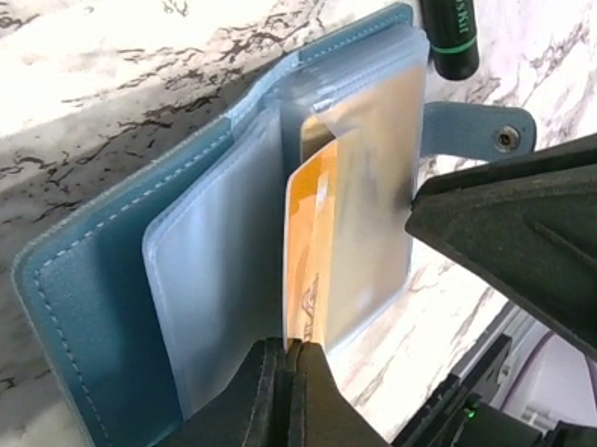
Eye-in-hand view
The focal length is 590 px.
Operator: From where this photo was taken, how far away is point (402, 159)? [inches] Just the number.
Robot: 7.4
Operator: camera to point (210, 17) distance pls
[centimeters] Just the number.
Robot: 13.9
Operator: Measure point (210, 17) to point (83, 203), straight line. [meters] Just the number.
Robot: 0.051
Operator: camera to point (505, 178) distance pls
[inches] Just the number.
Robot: 7.5
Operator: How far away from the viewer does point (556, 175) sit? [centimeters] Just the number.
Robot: 17.4
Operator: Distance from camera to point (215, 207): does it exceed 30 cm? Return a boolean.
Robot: false
